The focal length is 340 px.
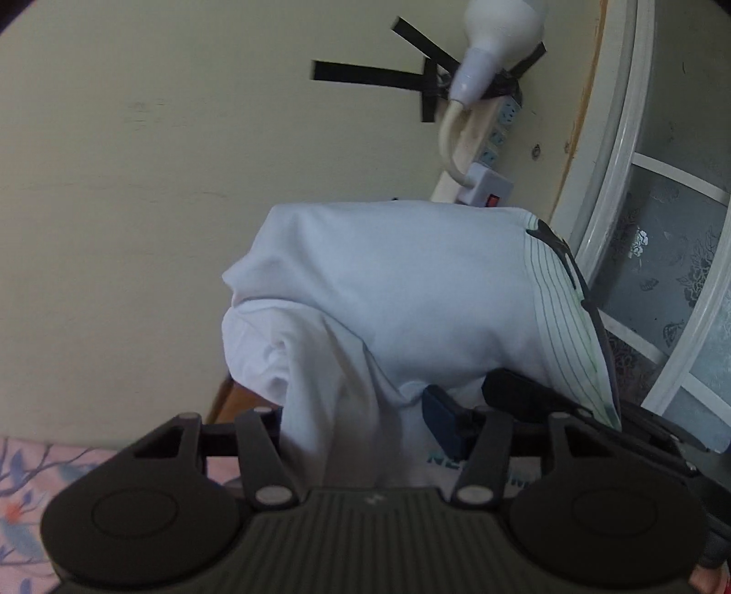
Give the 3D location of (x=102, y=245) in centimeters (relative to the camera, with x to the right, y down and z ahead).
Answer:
(-21.5, -5.5, 20.3)

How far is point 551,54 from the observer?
0.33m

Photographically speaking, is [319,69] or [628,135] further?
[628,135]

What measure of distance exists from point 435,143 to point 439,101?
0.153ft

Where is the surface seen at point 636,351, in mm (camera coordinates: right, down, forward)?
(408, 57, 412)

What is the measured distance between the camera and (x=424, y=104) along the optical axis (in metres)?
0.29

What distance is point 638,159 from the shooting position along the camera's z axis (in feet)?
1.27

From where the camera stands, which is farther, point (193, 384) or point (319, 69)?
point (193, 384)

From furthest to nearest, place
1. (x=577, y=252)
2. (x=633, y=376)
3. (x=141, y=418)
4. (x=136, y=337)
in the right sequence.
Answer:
(x=577, y=252) → (x=633, y=376) → (x=141, y=418) → (x=136, y=337)

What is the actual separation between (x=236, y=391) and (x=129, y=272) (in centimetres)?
16.6

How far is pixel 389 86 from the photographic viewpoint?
0.26 meters

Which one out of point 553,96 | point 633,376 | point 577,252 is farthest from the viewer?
point 577,252

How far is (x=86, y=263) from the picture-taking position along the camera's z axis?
0.656ft

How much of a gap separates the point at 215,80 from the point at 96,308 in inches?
8.27

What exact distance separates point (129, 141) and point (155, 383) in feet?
0.74

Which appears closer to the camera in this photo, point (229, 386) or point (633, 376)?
point (229, 386)

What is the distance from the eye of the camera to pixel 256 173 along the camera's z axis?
24.9 cm

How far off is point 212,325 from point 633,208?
611 mm

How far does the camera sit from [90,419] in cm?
25.5

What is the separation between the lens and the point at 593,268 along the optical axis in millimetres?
477

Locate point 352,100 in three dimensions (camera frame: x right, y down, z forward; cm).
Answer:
(-1.8, -18.7, 25.6)

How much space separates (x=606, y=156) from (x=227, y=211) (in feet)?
1.83

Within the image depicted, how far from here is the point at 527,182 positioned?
425mm
